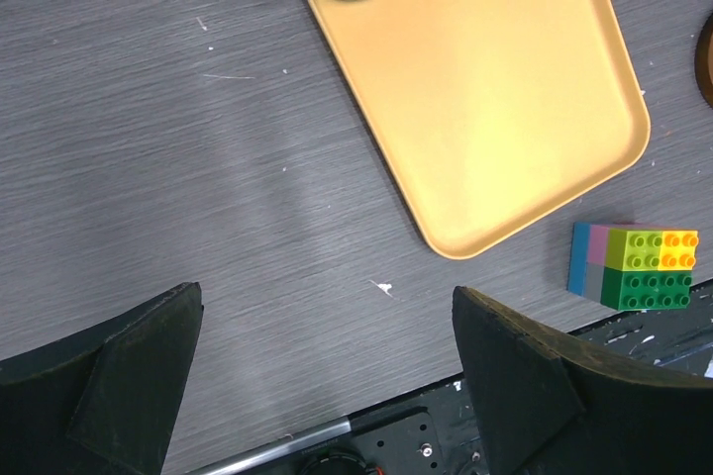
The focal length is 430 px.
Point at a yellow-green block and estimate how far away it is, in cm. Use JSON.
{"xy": [634, 246], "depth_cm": 32.4}
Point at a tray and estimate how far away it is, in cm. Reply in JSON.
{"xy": [494, 86], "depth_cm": 34.8}
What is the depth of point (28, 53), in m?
0.29
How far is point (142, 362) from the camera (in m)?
0.10
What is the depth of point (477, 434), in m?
0.40
